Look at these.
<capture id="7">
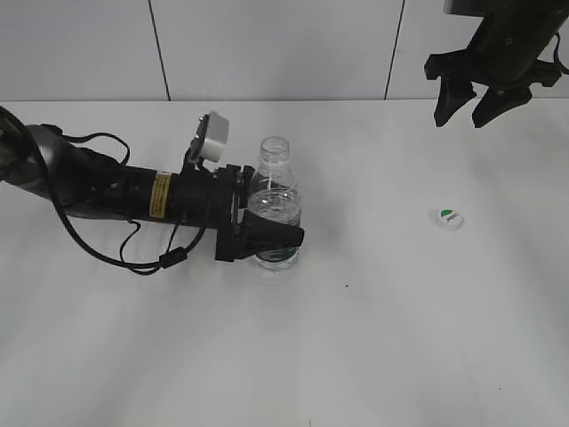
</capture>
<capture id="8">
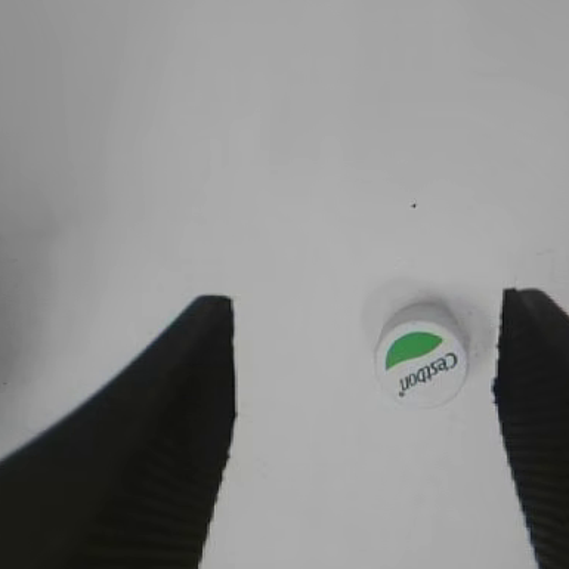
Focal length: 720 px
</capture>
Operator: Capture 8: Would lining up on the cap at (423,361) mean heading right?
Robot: yes
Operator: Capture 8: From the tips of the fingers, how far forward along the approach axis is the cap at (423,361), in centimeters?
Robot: 9 cm
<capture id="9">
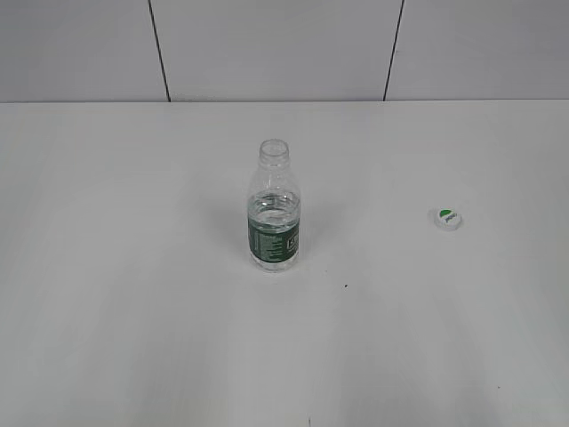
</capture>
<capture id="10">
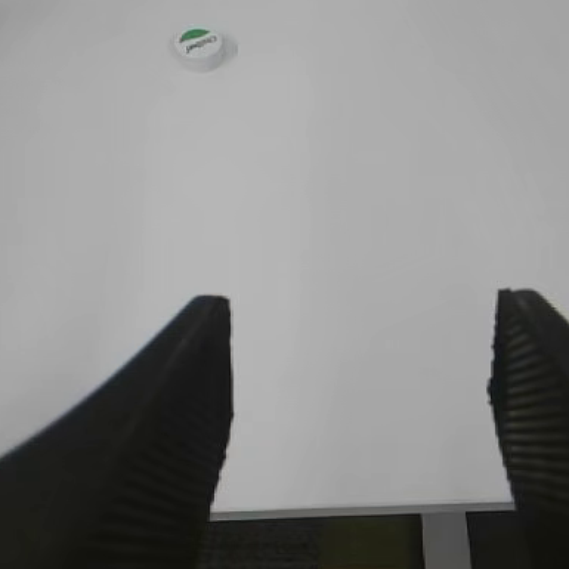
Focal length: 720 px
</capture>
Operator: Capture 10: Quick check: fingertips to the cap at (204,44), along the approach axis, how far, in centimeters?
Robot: 37 cm
